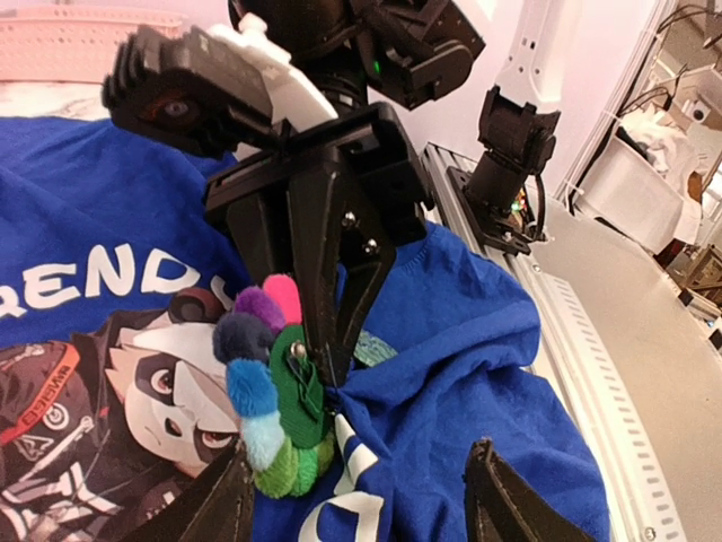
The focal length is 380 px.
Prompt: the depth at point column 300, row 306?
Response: It's about 13.4 centimeters away.

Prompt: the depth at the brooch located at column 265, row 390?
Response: It's about 9.8 centimeters away.

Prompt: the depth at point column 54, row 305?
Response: It's about 14.1 centimeters away.

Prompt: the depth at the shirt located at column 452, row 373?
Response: It's about 16.8 centimeters away.

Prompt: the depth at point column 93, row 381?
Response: It's about 12.5 centimeters away.

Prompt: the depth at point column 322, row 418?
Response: It's about 12.5 centimeters away.

